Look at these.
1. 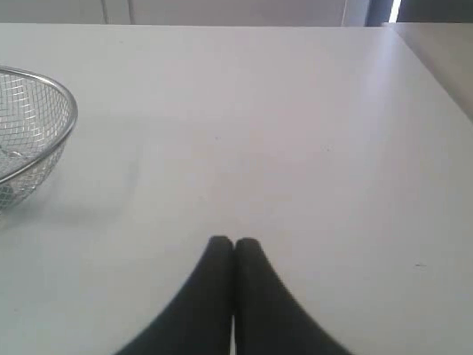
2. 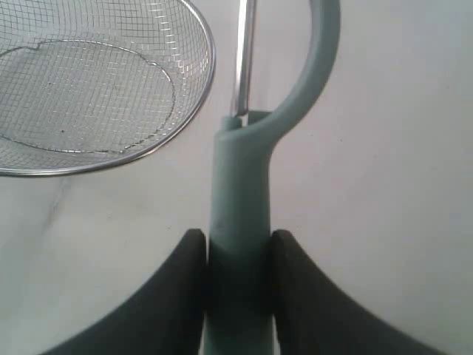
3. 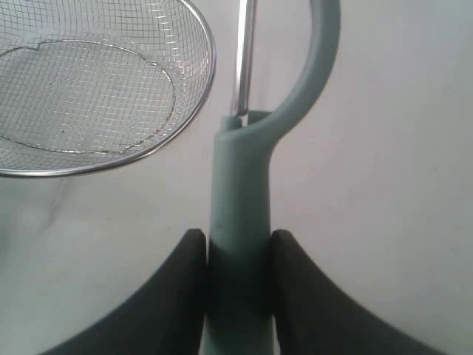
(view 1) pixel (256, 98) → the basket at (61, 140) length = 24.1 cm.
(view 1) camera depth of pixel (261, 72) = 54.3 cm.
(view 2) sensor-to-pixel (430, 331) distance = 26.9 cm.
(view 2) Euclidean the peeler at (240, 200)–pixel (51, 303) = 26.7 cm.
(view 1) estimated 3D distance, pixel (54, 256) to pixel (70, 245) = 1.3 cm.
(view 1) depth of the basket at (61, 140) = 31.2 cm.
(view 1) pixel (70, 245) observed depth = 32.2 cm.
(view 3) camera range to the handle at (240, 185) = 10.3 cm.
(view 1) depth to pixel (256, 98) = 49.3 cm.
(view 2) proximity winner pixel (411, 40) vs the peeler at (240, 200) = The peeler at (240, 200).
